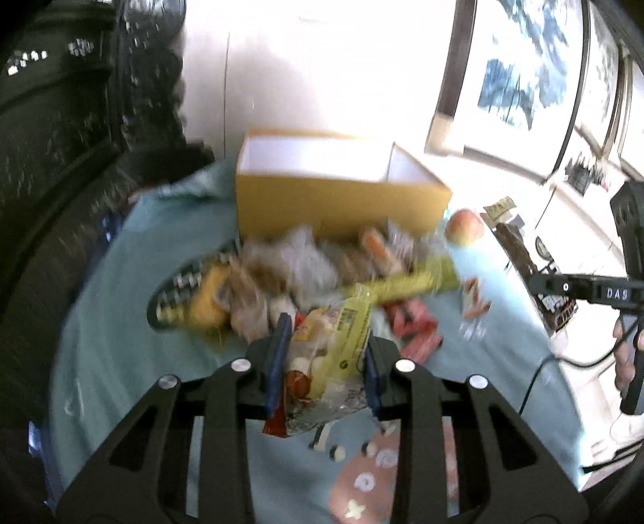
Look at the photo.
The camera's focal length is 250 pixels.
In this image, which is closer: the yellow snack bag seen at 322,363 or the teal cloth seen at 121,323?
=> yellow snack bag
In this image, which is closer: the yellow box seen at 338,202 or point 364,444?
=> point 364,444
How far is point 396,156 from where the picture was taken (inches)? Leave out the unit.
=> 19.5
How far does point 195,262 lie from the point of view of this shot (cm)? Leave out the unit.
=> 31.3
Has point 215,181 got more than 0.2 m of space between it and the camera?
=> yes
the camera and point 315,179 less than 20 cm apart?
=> no
